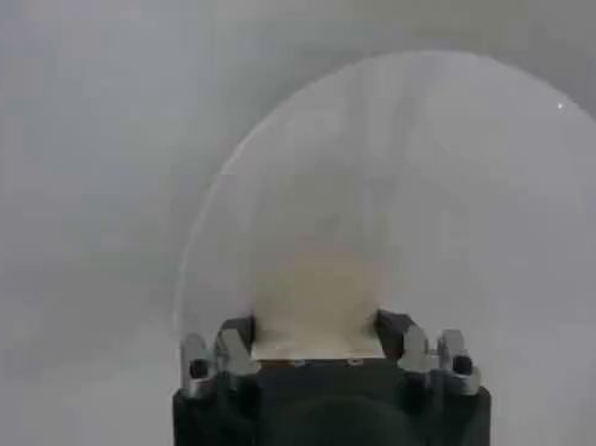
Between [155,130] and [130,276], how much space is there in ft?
0.281

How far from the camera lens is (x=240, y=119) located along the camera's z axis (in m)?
0.237

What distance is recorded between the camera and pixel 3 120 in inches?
8.55

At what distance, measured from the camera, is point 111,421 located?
0.222m

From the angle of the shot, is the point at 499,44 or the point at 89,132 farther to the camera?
the point at 499,44

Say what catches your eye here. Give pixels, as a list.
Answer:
- baozi [317,297]

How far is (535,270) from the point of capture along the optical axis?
0.860ft

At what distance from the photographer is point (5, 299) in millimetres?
215

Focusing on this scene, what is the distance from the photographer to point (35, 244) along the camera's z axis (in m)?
0.218

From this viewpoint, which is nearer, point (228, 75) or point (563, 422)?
point (228, 75)

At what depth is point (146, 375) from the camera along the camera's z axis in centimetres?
22.6

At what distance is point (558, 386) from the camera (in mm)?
264

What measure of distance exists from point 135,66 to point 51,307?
5.71 inches

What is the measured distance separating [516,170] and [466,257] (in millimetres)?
65

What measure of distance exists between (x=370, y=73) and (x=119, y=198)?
15.8 cm

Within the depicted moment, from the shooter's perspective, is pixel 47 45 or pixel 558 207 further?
pixel 558 207

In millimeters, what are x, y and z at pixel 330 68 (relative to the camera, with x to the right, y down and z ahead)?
(20, -96, 246)

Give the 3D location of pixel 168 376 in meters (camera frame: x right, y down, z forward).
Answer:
(-0.075, 0.089, 0.227)
